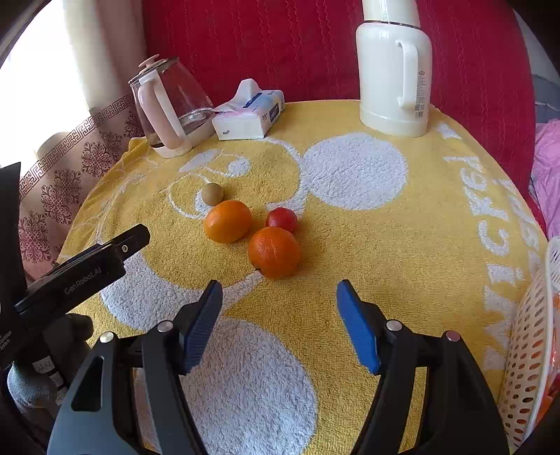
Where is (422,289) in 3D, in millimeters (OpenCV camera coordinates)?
(113, 46, 134)

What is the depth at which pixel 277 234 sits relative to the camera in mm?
155

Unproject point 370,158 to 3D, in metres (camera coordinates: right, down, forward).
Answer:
(0.116, -0.089, 0.238)

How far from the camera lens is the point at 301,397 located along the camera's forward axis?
4.26 inches

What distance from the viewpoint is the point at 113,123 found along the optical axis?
559mm

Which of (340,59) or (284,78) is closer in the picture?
(340,59)

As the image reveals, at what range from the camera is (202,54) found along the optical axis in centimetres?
58.1

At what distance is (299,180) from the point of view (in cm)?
23.7

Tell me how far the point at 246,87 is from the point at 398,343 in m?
0.44

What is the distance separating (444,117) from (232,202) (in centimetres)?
43.4

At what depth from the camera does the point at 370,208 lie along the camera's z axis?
19.4 centimetres

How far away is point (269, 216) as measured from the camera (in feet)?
0.61

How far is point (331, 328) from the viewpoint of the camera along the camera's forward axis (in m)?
0.14

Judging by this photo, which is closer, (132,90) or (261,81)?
(132,90)

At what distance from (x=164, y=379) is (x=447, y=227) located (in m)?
0.23

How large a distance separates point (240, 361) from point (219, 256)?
9.8cm

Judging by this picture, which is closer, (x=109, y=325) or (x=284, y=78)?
(x=109, y=325)

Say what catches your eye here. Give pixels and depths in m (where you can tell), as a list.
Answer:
- white basket (532, 350)
- brown kiwi (212, 193): 0.231 m
- small red fruit (281, 219): 0.182 m
